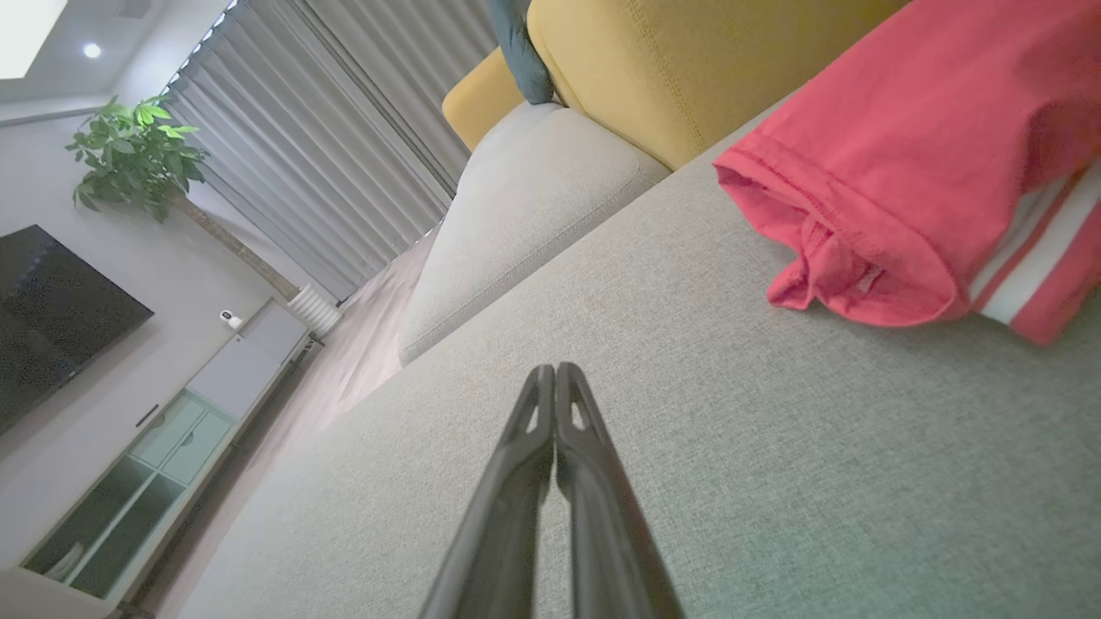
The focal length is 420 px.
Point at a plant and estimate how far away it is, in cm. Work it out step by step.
Pixel: (138, 155)
Edge pixels: (127, 205), (145, 100)
Span in pixels = sqrt((145 - 127)^2 + (205 - 100)^2) = 107 px
True span ≈ 70.2 cm
Distance from the camera = focal length * true span / span in pixels = 420 * 70.2 / 107 = 275.6 cm
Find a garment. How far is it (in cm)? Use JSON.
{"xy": [929, 162], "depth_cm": 14.8}
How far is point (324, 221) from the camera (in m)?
3.758
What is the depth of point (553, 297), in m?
0.373
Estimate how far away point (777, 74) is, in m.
0.486
